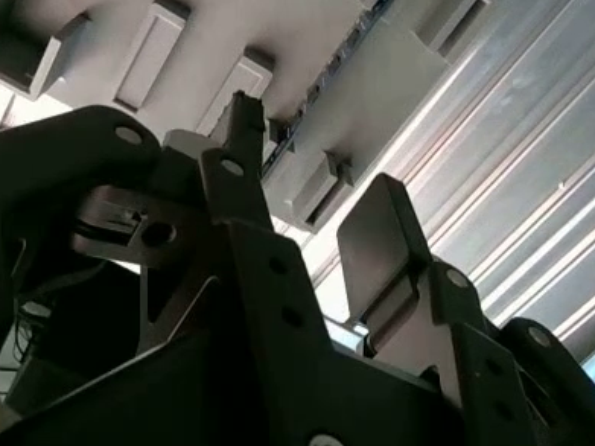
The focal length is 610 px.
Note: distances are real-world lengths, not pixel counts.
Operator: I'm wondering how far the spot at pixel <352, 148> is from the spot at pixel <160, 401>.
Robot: 26.3 cm
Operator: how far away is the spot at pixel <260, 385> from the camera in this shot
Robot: 7.3 cm
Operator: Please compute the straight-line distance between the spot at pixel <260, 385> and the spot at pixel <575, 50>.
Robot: 29.0 cm
